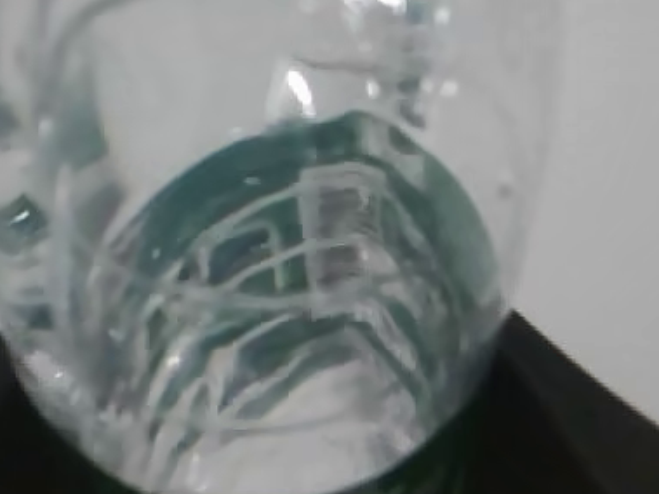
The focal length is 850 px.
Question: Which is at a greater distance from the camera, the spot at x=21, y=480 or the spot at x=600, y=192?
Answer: The spot at x=600, y=192.

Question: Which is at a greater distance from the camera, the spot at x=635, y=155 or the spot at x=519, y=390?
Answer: The spot at x=635, y=155.

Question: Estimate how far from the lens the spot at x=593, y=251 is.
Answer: 15.8 inches.

